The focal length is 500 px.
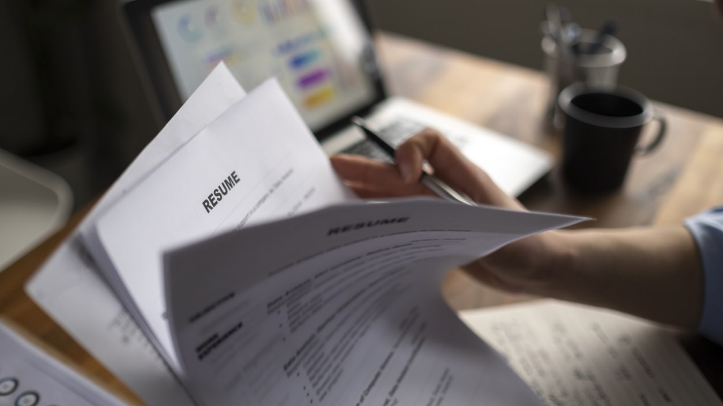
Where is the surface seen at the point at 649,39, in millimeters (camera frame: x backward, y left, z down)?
(-1453, -845, -480)

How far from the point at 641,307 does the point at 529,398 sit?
0.15 metres

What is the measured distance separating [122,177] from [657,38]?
63.4 inches

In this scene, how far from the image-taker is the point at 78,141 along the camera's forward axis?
63.0 inches

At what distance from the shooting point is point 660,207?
63 centimetres

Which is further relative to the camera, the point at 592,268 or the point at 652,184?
the point at 652,184

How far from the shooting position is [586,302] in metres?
0.44

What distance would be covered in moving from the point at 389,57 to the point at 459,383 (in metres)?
0.83

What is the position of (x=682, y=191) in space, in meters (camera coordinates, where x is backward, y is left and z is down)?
(-0.66, -0.43, -0.02)

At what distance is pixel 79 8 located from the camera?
1.43m

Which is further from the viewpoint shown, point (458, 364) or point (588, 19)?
point (588, 19)

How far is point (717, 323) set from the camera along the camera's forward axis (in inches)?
16.9

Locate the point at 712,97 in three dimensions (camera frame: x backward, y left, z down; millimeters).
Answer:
(-1440, -1020, -307)

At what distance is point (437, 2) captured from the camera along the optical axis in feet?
5.98

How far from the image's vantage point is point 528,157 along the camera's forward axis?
70cm

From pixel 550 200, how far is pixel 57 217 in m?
0.85

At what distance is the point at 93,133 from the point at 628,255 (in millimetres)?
1705

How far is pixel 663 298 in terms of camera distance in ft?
1.43

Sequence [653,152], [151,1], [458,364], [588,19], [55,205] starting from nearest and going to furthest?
[458,364] → [151,1] → [653,152] → [55,205] → [588,19]

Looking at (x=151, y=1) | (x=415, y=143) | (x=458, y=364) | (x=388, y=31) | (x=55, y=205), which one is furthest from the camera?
(x=388, y=31)

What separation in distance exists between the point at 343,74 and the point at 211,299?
61 centimetres

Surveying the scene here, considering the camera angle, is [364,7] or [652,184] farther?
[364,7]

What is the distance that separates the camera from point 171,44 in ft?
2.03
